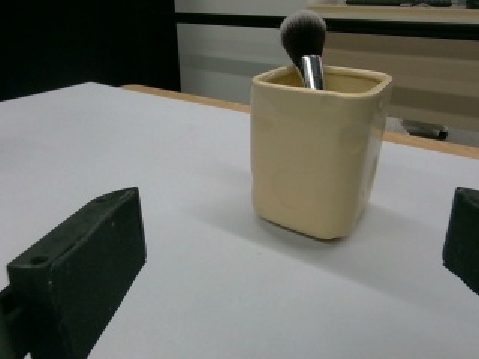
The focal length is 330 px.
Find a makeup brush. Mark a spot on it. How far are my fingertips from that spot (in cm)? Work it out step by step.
Where the fingertips would meet: at (290, 198), depth ≈ 11.2 cm
Makeup brush: at (303, 26), depth ≈ 23.7 cm
Forward = object depth − fingertip depth = 23.7 − 11.2 = 12.5 cm
Right of the fingertips ≈ 1.9 cm
Down from the fingertips ≈ -11.8 cm
Total distance = √(forward² + right² + down²) = √(12.5² + 1.9² + (-11.8)²) = 17.3 cm
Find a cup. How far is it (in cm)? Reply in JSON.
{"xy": [316, 126], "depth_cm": 19.3}
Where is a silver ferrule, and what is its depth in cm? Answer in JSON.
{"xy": [312, 71], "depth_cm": 23.9}
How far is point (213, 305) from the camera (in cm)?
18.8
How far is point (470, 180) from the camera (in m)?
0.319
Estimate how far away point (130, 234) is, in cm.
8.4
